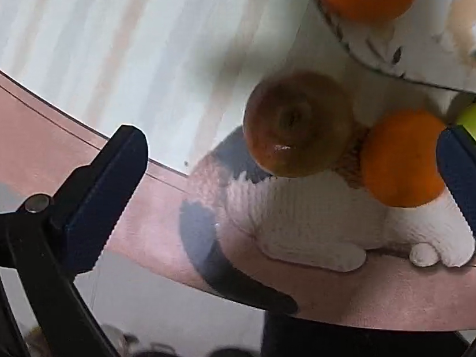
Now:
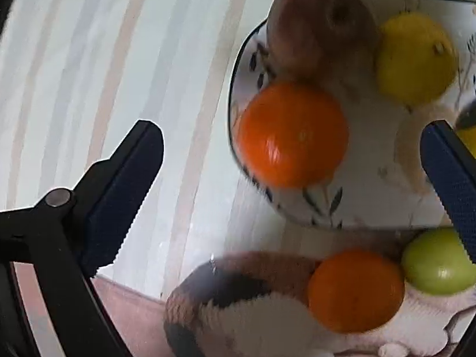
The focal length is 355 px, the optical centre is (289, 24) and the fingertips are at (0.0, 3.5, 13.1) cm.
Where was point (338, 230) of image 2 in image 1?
[399, 79]
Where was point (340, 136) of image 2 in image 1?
out of view
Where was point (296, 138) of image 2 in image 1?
out of view
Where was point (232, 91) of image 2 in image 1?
out of view
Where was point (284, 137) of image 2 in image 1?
out of view
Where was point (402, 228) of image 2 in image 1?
[456, 89]
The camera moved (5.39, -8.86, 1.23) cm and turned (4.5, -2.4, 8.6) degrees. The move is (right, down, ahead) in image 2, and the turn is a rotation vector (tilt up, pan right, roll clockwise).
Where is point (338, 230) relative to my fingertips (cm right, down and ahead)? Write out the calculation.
In image 1: (399, 79)
Lens distortion: too large to triangulate
Estimated depth ~ 21.8 cm
Right of the camera ~ 3.4 cm
Down from the camera ~ 14.5 cm
From the fingertips = (right, down, depth) - fingertips = (3.4, 14.5, 21.8) - (0.0, 3.5, 13.1) = (3.4, 11.0, 8.7) cm
Would closing now pinch that exact spot? no
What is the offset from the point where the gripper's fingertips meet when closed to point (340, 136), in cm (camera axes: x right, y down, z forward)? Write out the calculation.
In image 1: out of view, so can't triangulate
Estimated depth ~ 19.0 cm
Right of the camera ~ 2.8 cm
Down from the camera ~ 6.3 cm
From the fingertips = (right, down, depth) - fingertips = (2.8, 6.3, 19.0) - (0.0, 3.5, 13.1) = (2.8, 2.8, 5.9) cm
Would closing now pinch that exact spot? no
